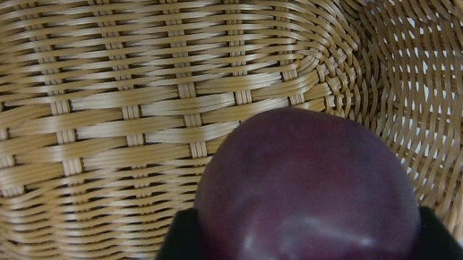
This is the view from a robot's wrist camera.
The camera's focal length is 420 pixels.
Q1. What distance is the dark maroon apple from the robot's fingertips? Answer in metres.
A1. 0.037

